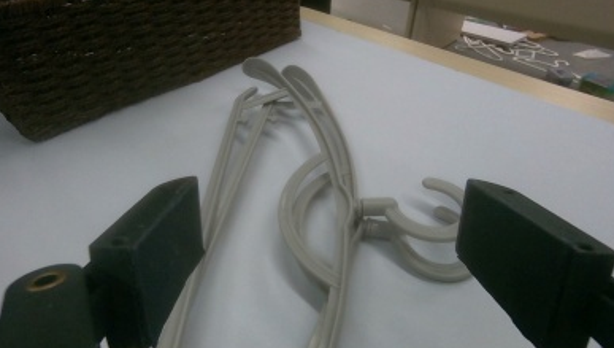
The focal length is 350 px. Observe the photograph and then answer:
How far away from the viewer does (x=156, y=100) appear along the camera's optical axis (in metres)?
0.390

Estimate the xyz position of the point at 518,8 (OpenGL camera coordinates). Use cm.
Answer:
(85.3, 66.9, -140.6)

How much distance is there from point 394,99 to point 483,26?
222.3 cm

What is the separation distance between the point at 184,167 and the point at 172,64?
0.507 ft

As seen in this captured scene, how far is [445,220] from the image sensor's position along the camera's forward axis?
0.854 feet

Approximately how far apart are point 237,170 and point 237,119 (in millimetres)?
76

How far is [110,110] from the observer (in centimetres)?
36.8

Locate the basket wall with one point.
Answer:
[137,45]

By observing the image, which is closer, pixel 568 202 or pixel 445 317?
pixel 445 317

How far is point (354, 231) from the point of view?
24.3 cm

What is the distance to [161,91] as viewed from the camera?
1.304 feet

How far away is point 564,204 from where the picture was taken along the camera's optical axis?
10.75 inches

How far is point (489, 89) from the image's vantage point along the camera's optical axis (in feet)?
1.327

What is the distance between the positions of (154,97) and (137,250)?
37.7 centimetres

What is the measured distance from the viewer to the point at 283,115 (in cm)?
36.6

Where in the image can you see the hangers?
(335, 196)

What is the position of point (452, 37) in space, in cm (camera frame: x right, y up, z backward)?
(88.0, 82.5, -209.4)

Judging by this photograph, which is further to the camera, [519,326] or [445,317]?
[445,317]
